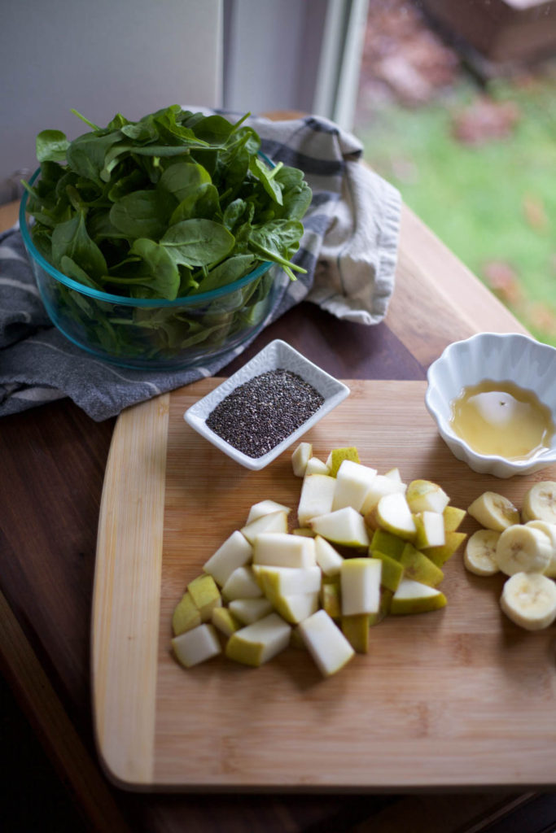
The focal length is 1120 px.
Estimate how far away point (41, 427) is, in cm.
76.6
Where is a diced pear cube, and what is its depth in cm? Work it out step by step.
Location: (325, 643)
Opposite edges: (310, 616), (339, 669)
Size in the image = √((339 − 310)² + (669 − 616)²) = 60 px
True size ≈ 3.5 cm
Distance from the camera = focal length × true size / size in the image = 1120 × 3.5 / 60 = 65.3 cm
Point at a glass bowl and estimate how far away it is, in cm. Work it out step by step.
Location: (154, 316)
Opposite edges: (44, 302), (262, 326)
Size in the image = √((262 − 44)² + (326 − 302)²) = 219 px
True size ≈ 14.6 cm
Distance from the camera = focal length × true size / size in the image = 1120 × 14.6 / 219 = 74.7 cm
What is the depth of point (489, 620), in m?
0.671
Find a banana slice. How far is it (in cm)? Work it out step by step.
Location: (494, 512)
Opposite edges: (471, 504), (519, 520)
Size in the image = √((519 − 471)² + (520 − 504)²) = 51 px
True size ≈ 3.2 cm
Distance from the camera = focal length × true size / size in the image = 1120 × 3.2 / 51 = 70.3 cm
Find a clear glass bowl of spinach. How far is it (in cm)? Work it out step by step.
Location: (160, 236)
Opposite edges: (25, 243), (303, 228)
Size in the image = √((303 − 25)² + (243 − 228)²) = 278 px
True size ≈ 18.0 cm
Distance from the camera = focal length × true size / size in the image = 1120 × 18.0 / 278 = 72.5 cm
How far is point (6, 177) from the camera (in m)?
0.900
